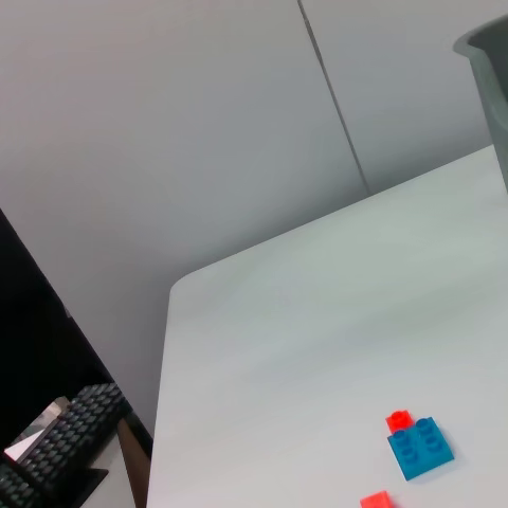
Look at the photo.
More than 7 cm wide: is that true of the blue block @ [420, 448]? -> no
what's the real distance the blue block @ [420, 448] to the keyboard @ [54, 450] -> approx. 70 cm
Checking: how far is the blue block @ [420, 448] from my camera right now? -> approx. 39 cm
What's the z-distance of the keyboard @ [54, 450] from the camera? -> approx. 90 cm
